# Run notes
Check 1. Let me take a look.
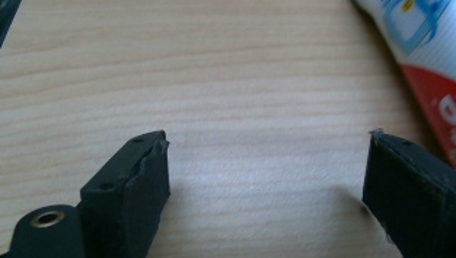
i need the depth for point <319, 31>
about 149 millimetres
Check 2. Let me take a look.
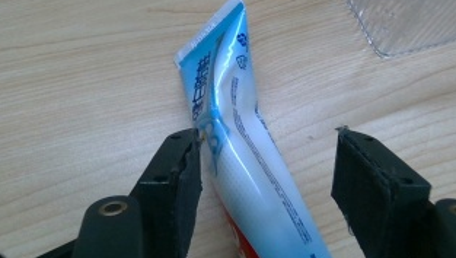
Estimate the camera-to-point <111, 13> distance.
about 210 millimetres
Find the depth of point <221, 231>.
about 156 millimetres
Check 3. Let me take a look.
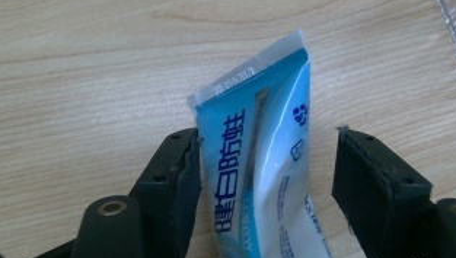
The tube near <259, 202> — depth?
about 87 millimetres
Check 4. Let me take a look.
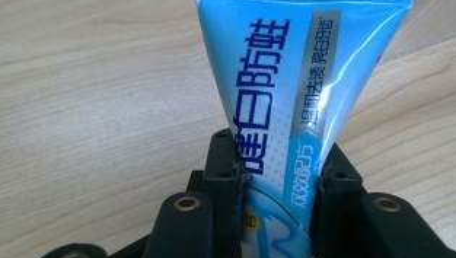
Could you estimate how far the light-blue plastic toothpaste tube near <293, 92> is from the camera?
about 78 millimetres
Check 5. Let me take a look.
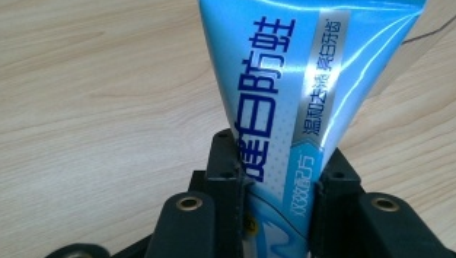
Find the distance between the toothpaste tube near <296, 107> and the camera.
about 79 millimetres
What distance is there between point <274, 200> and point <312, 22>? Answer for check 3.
about 91 millimetres
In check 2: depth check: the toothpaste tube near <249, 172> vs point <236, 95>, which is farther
point <236, 95>
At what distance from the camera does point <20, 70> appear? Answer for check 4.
about 174 millimetres
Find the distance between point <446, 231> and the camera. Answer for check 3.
about 59 millimetres
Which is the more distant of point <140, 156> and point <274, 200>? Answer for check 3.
point <140, 156>
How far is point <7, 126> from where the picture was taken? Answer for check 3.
about 135 millimetres
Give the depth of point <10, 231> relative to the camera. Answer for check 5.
about 197 millimetres
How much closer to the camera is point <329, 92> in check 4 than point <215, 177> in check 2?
60 millimetres
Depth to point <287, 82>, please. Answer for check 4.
about 78 millimetres
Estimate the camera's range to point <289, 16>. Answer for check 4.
about 77 millimetres
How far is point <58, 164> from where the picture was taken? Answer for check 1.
about 114 millimetres
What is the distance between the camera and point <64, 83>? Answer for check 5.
about 246 millimetres
